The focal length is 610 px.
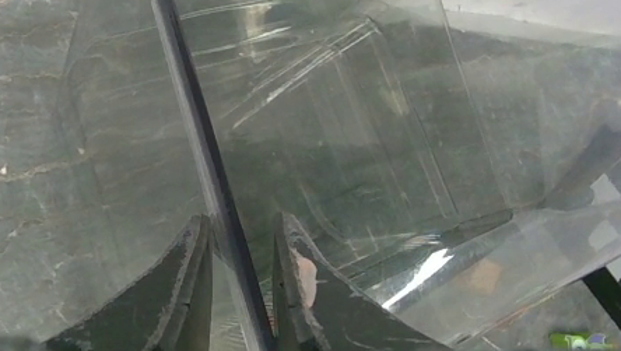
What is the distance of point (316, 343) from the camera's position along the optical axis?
2.92 inches

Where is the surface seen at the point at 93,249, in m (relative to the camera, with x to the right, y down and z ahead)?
(-0.157, 0.053, 0.424)

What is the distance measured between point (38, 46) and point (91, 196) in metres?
0.119

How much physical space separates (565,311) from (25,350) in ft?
2.145

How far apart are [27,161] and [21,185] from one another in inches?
0.69

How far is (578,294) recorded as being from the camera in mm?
631

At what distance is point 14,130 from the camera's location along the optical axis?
0.411 metres

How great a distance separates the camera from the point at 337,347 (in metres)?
0.074

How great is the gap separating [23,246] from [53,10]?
17.9 centimetres

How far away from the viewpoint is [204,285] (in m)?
0.110

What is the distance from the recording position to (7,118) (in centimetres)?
41.0

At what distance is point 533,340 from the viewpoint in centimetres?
59.6

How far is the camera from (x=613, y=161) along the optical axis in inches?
10.62

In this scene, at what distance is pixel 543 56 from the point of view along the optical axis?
275mm

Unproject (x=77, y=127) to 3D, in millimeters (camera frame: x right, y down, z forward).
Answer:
(-173, -35, 431)

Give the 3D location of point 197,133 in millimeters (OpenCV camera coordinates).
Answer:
(-26, -10, 136)
